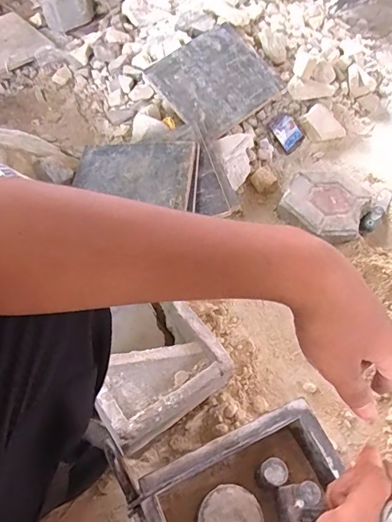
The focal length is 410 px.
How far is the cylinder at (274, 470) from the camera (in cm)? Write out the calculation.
Opposite edges: (255, 473), (289, 473)
True size ~ 4.3 cm
Size in pixels = 289 - 255 = 34 px
Distance = focal length * true size / size in pixels = 410 * 4.3 / 34 = 51.9 cm
